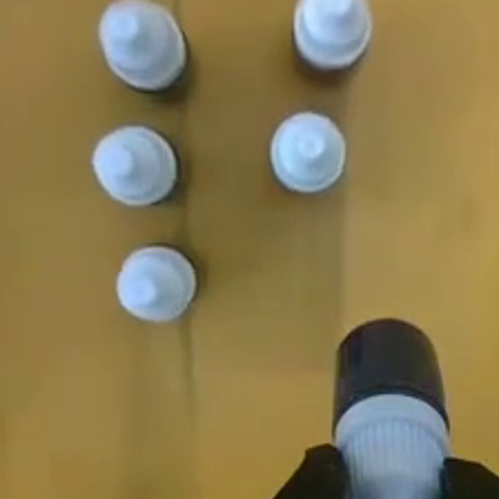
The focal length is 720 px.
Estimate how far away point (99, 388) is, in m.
0.209
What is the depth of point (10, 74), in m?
0.190
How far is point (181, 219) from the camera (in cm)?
20.1
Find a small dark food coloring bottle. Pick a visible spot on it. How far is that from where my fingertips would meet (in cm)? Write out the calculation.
Where the fingertips would meet: pixel (402, 485), depth ≈ 11.0 cm
Small dark food coloring bottle: pixel (390, 368), depth ≈ 11.5 cm
Forward = object depth - fingertip depth = 11.5 - 11.0 = 0.5 cm
Right of the fingertips ≈ -0.1 cm
Down from the fingertips ≈ -1.8 cm
Total distance = √(forward² + right² + down²) = √(0.5² + (-0.1)² + (-1.8)²) = 1.9 cm
